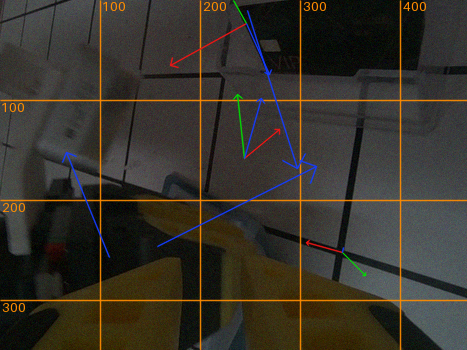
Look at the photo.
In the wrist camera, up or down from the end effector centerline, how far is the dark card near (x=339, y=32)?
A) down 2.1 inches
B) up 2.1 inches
B
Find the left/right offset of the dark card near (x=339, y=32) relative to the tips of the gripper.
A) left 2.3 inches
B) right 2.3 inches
B
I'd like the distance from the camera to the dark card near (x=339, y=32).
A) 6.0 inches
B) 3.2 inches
A
